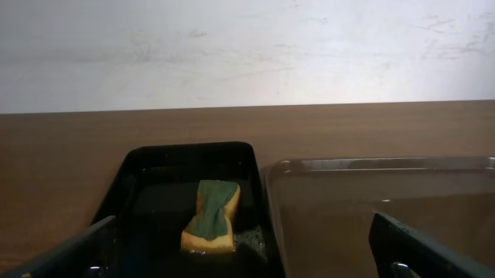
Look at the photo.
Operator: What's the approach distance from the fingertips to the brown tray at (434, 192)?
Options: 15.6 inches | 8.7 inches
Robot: 8.7 inches
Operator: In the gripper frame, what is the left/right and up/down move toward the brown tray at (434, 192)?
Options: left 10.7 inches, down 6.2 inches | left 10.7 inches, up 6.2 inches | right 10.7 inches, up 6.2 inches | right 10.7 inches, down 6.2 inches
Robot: right 10.7 inches, down 6.2 inches
